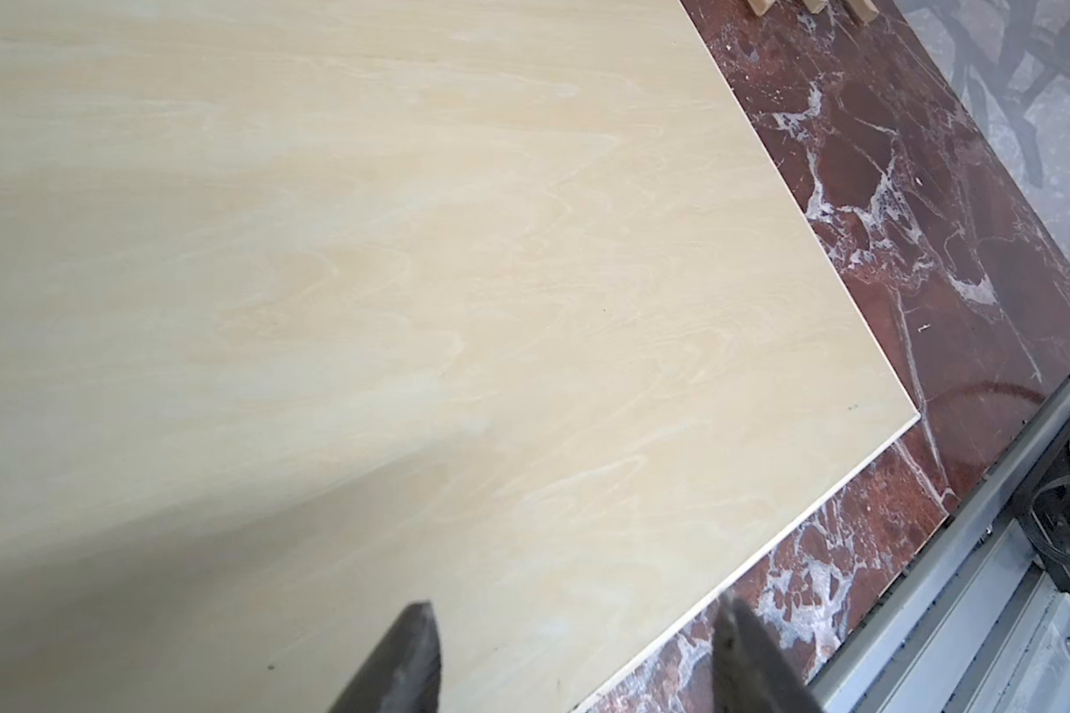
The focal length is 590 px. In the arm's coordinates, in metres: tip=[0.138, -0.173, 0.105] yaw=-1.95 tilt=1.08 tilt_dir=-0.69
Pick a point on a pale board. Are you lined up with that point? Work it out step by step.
Pale board: pixel (289, 287)
Where the gripper would land, going straight down: (412, 645)
Error right in the picture ≈ -0.053 m
Error up in the picture ≈ 0.095 m
Picture right, in the arm's axes = (cos(yaw), sin(yaw)) = (cos(-1.95), sin(-1.95)) = (-0.370, -0.929)
Picture up, in the arm's axes = (-sin(yaw), cos(yaw)) = (0.929, -0.370)
Move = error right × picture right + error up × picture up = -0.053 × (-0.370, -0.929) + 0.095 × (0.929, -0.370) = (0.108, 0.014) m
Target = tip + move = (0.138, -0.173) + (0.108, 0.014) = (0.246, -0.159) m
Distance to move = √(0.108² + 0.014²) = 0.109 m
Lined up (within 0.02 m)? 0.109 ≥ 0.02, so no
